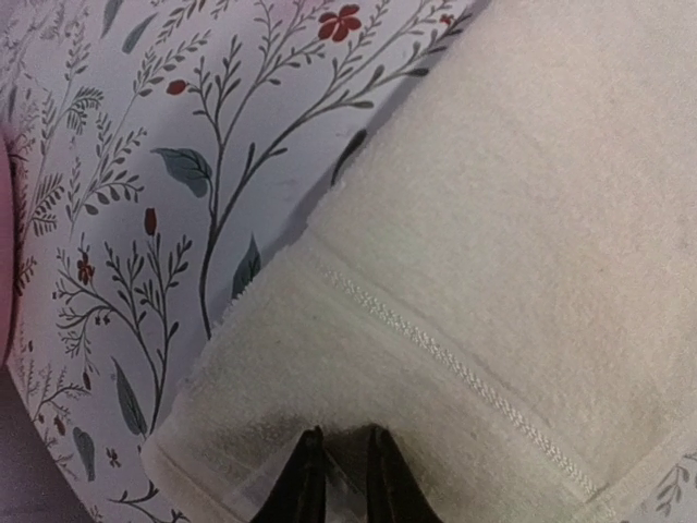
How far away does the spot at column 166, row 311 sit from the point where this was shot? The camera sees the spot at column 166, row 311 at a depth of 118 mm.
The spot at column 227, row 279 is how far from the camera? The camera sees the spot at column 227, row 279 at a depth of 110 mm.
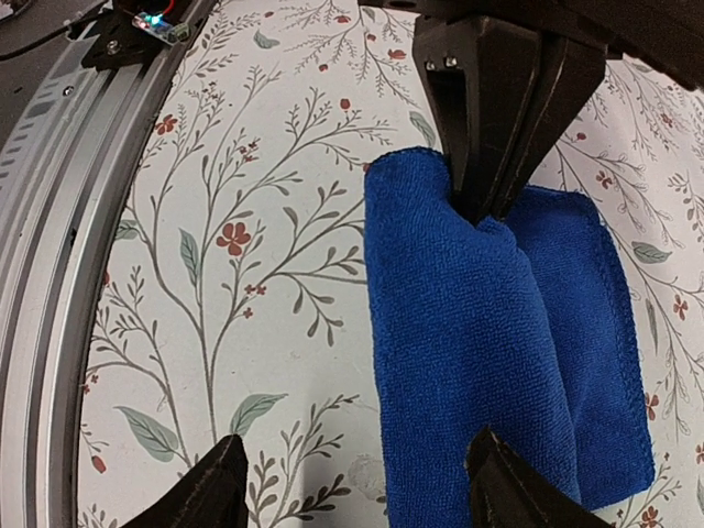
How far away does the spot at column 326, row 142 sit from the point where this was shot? The camera sees the spot at column 326, row 142 at a depth of 185 mm.
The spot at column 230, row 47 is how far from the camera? The camera sees the spot at column 230, row 47 at a depth of 219 mm.
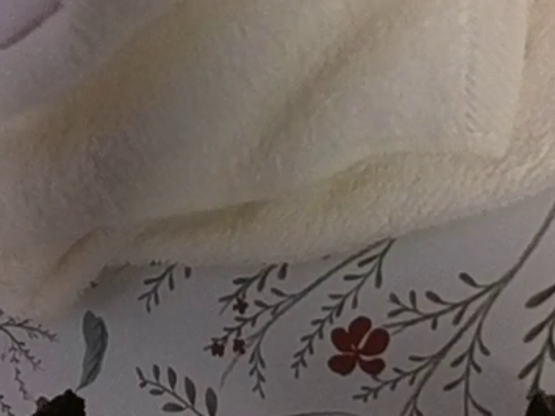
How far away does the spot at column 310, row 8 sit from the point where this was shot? The camera sees the spot at column 310, row 8 at a depth of 99 mm.
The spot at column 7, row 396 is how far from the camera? The camera sees the spot at column 7, row 396 at a depth of 190 mm.
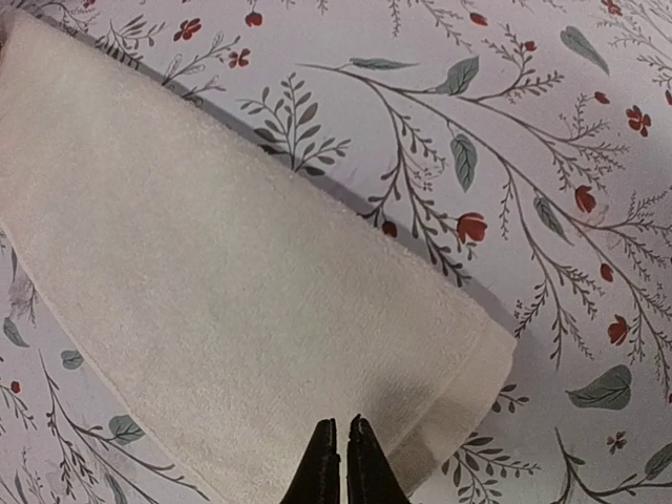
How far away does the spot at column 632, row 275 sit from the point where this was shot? The camera sees the spot at column 632, row 275 at a depth of 114 mm.
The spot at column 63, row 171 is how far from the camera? The camera sees the spot at column 63, row 171 at a depth of 150 mm.
